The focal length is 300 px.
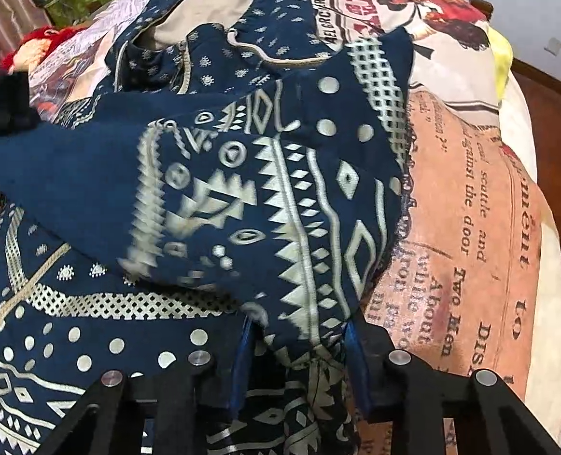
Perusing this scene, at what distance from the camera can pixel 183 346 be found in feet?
0.38

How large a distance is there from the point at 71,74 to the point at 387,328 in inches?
21.64

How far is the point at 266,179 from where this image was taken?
0.12 meters

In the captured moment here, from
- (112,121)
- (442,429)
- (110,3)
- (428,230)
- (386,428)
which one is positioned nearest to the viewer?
(442,429)

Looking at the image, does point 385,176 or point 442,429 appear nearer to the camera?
point 442,429

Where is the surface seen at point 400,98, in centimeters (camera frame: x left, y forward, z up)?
(-5.0, 10.8, 5.4)

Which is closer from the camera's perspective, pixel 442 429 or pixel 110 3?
pixel 442 429

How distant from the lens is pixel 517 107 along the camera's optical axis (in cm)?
28.8

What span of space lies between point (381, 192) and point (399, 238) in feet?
0.12

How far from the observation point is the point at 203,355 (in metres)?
0.08

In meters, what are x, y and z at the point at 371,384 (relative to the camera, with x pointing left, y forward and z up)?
(-0.024, 0.068, -0.042)

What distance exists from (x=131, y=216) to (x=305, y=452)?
0.396ft

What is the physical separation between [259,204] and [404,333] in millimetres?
84

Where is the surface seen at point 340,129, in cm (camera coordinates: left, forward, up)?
(-2.4, 11.4, 4.0)

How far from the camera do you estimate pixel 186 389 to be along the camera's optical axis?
0.07m

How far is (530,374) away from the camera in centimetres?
10.8

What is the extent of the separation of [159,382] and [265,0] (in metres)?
0.33

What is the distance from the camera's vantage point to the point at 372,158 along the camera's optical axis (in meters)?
0.11

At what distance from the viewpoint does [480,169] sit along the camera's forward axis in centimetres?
14.9

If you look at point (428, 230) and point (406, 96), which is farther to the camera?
point (428, 230)

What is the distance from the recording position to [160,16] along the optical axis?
0.24 m

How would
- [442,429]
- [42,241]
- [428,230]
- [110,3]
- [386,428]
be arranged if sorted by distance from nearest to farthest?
[442,429] < [386,428] < [428,230] < [42,241] < [110,3]

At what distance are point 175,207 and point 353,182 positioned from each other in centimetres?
7.2
